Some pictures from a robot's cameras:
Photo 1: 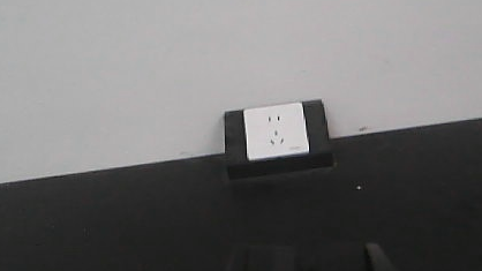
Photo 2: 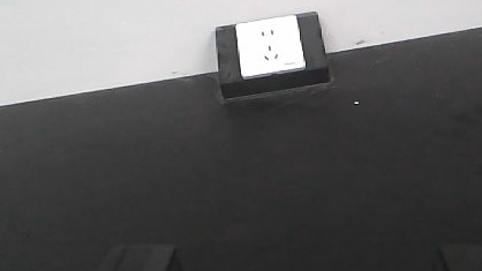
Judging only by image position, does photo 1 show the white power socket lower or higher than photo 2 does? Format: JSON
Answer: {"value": "lower"}
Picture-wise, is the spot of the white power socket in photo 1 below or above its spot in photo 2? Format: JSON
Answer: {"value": "below"}
